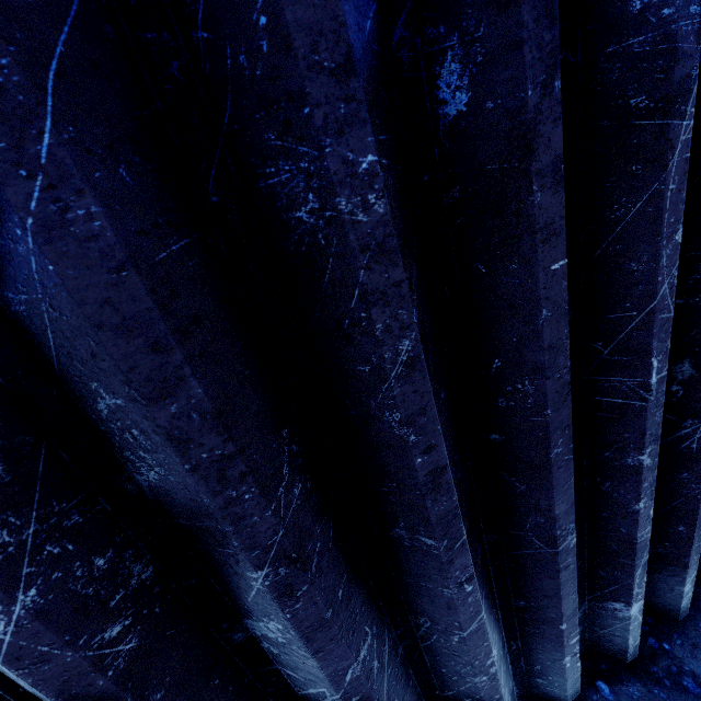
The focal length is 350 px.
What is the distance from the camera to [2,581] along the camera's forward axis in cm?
69

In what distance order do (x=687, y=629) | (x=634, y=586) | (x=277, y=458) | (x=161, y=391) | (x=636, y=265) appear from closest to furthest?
(x=161, y=391)
(x=277, y=458)
(x=636, y=265)
(x=634, y=586)
(x=687, y=629)

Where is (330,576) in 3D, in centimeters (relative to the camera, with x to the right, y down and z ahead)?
(-6, 69, 107)

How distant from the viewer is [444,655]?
1.52m

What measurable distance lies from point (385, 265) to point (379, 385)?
0.30 meters

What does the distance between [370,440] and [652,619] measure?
9.65 feet

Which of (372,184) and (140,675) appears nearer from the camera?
(372,184)

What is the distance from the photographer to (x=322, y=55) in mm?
615

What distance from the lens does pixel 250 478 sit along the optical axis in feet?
2.67

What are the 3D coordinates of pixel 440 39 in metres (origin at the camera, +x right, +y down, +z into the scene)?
(0.20, -0.70, 0.79)

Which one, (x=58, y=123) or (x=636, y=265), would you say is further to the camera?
(x=636, y=265)

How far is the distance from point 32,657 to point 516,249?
1473 mm

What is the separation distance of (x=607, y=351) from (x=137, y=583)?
169 centimetres

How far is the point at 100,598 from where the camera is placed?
2.72ft

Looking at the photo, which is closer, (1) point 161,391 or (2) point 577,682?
(1) point 161,391

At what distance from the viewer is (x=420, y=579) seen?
50.7 inches

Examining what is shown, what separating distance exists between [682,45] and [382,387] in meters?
1.18

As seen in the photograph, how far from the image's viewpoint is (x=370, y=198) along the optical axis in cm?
72

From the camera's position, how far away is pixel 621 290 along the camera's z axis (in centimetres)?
121

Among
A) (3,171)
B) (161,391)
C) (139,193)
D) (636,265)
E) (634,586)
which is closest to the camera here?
(3,171)

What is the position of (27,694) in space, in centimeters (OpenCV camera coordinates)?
(-85, 91, 92)

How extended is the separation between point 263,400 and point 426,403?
429 millimetres

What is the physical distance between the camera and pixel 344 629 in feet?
3.68
